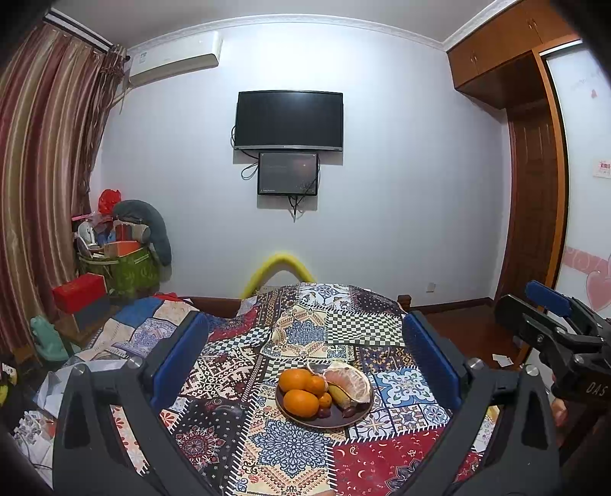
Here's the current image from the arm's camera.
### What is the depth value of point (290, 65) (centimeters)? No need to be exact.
It's about 136 cm away.

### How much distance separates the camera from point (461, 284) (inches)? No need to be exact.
That's 72 in.

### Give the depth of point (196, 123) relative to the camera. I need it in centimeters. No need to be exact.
The depth is 142 cm.

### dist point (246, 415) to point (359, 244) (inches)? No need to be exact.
I'd say 58 in.

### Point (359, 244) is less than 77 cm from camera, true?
No

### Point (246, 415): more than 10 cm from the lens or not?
Yes

